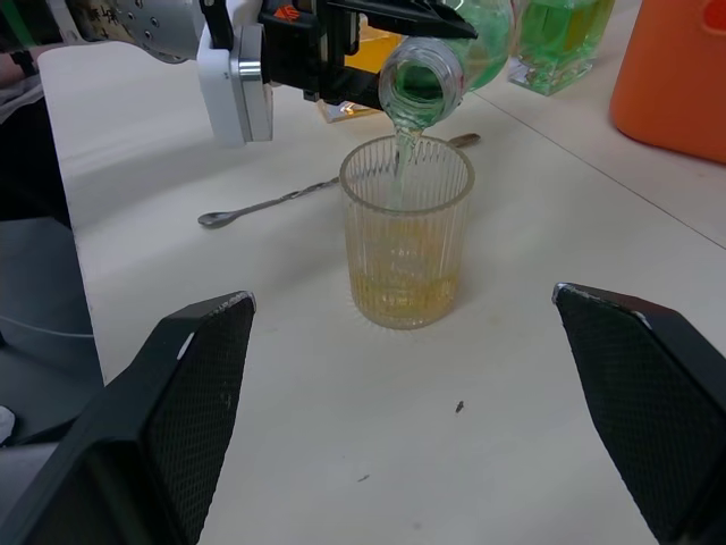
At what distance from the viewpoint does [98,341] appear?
271mm

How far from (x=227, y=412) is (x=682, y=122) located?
427mm

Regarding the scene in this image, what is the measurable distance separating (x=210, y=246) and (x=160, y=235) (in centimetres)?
4.3

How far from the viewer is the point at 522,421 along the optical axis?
0.228m

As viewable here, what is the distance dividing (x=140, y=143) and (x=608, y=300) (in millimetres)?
436

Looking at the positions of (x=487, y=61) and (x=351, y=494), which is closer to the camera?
(x=351, y=494)

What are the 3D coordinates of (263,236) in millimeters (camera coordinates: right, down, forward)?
(-72, -24, 328)

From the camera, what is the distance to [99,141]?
0.420 m

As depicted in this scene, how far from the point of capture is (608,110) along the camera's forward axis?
43.4 cm

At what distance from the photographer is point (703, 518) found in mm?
63

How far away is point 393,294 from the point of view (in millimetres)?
258

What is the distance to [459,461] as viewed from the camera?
0.709 feet

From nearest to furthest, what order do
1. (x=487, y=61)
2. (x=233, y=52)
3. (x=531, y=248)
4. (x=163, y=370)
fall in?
(x=163, y=370) < (x=233, y=52) < (x=487, y=61) < (x=531, y=248)

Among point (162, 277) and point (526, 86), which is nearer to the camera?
point (162, 277)

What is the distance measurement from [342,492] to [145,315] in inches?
6.57

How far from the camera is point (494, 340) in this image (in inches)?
10.38

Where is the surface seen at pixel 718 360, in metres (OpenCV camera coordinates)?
(0.052, 0.013, 0.065)

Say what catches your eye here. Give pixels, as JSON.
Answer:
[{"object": "glass", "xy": [405, 234]}]
